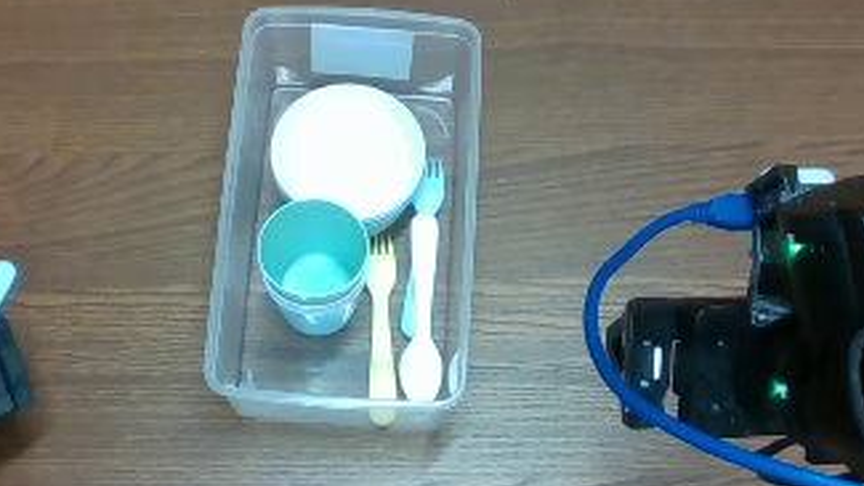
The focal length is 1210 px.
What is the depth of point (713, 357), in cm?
58.6
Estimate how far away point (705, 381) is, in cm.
58.7
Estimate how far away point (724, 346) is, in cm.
58.6
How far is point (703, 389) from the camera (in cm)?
58.7
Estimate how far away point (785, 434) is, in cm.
56.1
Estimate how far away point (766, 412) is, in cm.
56.4
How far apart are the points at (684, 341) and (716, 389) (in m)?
0.028
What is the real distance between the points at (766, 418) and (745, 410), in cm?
1.8
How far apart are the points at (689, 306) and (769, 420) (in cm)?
6.6
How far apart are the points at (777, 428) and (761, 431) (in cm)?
3.4
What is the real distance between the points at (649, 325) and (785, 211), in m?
0.119
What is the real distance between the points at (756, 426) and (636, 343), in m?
0.071
